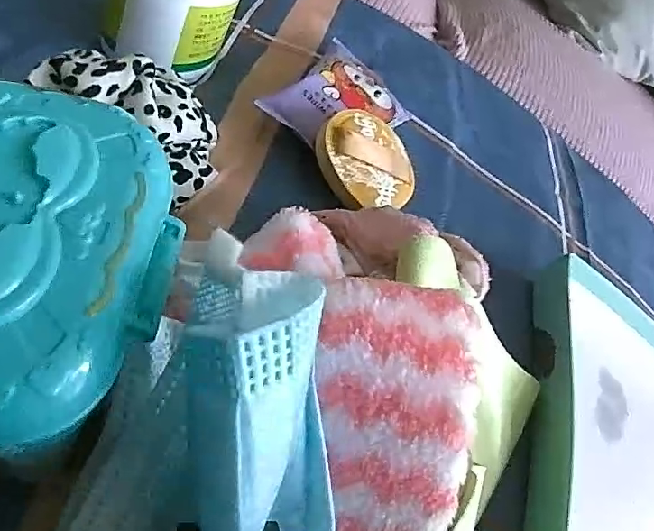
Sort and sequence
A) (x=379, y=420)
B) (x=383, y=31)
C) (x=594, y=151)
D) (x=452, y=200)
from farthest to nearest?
(x=594, y=151) → (x=383, y=31) → (x=452, y=200) → (x=379, y=420)

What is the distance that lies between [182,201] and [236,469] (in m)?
0.127

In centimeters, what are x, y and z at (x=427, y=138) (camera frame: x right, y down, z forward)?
(6.0, -7.6, 32.0)

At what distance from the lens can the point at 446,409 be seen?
0.446 feet

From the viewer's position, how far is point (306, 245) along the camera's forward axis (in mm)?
156

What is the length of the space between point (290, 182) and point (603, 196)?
30.5 centimetres

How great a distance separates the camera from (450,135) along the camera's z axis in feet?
1.099

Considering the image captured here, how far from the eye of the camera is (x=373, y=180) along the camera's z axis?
238 mm

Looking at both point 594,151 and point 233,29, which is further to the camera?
point 594,151

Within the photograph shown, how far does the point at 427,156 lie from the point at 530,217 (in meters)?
0.080

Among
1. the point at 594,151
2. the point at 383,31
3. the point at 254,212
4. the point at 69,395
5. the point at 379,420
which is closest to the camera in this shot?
the point at 69,395

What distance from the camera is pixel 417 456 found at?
13.2 centimetres

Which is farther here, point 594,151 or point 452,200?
point 594,151

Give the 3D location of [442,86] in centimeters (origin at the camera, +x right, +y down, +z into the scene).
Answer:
(8.3, -12.6, 36.9)

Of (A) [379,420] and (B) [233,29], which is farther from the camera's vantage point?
(B) [233,29]

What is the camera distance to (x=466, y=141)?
13.47 inches

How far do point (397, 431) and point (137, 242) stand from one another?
0.077 meters

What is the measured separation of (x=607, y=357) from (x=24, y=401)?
1.014 feet

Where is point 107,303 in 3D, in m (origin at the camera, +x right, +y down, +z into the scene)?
(-0.037, 0.006, 0.090)

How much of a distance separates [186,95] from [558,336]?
19.0 cm

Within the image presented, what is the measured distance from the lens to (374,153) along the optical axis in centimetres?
24.2

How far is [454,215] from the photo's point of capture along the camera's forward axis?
11.42 inches

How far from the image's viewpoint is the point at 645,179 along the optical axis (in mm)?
540
